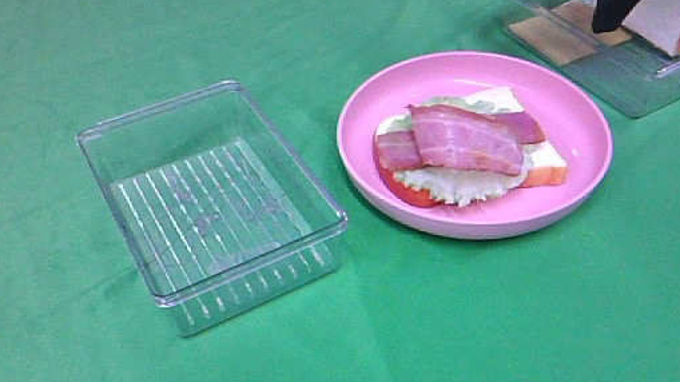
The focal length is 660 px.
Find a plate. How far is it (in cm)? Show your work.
Location: (569, 118)
Endpoints: (338, 144), (611, 144)
Size in pixels = 611 - 338 = 273 px
Physical size ~ 20.7 cm
Depth = focal length * physical size / size in pixels = 660 * 20.7 / 273 = 50.0 cm
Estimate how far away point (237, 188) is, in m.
0.52
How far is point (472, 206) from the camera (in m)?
0.50
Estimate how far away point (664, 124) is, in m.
0.56
